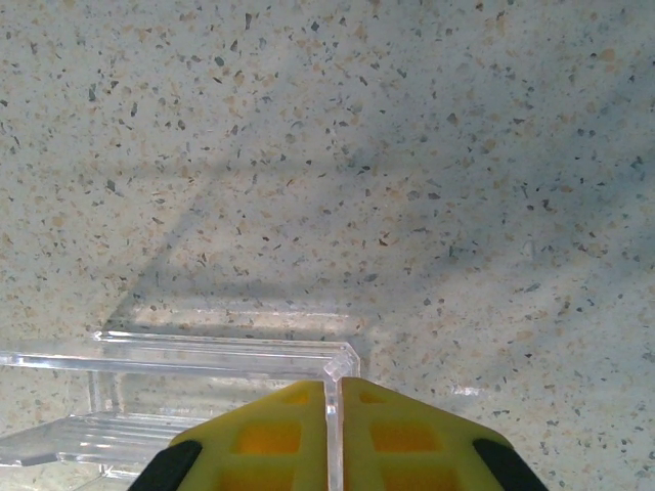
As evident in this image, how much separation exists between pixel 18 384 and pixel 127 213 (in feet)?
0.302

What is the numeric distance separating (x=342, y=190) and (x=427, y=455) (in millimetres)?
91

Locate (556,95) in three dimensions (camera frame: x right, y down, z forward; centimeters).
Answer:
(6.9, -4.7, 12.0)

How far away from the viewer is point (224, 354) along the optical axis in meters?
0.151

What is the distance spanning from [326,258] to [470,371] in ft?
0.211

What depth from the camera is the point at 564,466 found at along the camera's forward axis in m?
0.142

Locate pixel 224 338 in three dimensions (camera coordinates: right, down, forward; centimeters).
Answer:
(-3.9, 3.3, 15.0)

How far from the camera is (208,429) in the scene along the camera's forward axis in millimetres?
67

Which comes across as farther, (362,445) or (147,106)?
(147,106)

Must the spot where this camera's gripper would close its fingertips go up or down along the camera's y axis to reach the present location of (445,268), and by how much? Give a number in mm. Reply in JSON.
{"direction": "up", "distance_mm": 28}

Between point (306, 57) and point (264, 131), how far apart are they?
0.088 feet

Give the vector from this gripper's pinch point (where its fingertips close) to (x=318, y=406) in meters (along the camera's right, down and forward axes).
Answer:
(-0.003, -0.005, -0.018)

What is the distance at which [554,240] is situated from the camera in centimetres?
12.8

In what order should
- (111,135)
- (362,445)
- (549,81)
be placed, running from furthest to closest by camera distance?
(111,135) → (549,81) → (362,445)

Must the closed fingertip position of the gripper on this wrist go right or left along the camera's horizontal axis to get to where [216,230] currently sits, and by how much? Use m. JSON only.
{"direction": "left", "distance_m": 0.041}

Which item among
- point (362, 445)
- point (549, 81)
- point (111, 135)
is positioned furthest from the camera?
point (111, 135)

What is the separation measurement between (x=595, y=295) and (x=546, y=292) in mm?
15

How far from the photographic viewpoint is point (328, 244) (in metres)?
0.138

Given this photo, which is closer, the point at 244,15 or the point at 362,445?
the point at 362,445

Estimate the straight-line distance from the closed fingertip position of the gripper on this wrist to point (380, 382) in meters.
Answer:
0.056

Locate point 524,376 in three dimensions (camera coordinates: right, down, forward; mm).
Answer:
(68, 44, 138)

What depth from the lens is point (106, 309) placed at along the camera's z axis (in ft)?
0.504

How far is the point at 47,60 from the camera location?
13.8 centimetres

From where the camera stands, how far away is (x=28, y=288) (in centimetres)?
15.6

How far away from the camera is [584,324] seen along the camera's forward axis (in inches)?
5.19

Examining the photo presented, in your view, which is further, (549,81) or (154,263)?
(154,263)

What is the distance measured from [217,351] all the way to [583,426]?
0.134 metres
